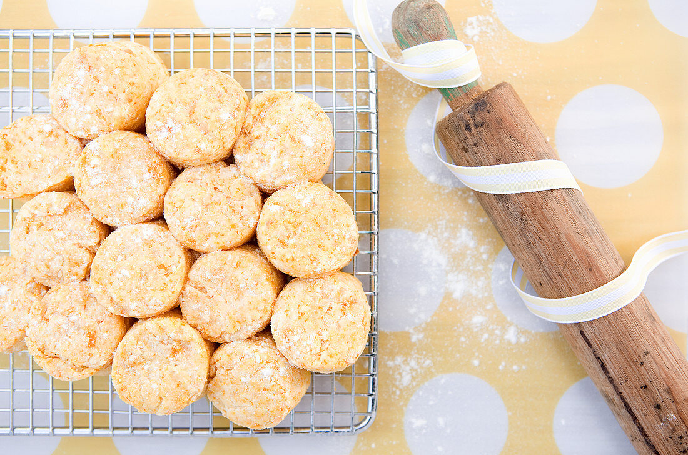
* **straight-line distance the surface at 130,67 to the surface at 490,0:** 0.22 m
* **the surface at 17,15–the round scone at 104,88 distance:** 0.13 m
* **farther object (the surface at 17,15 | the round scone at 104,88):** The surface at 17,15
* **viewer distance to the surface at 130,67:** 0.32 m
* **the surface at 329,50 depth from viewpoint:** 0.38 m
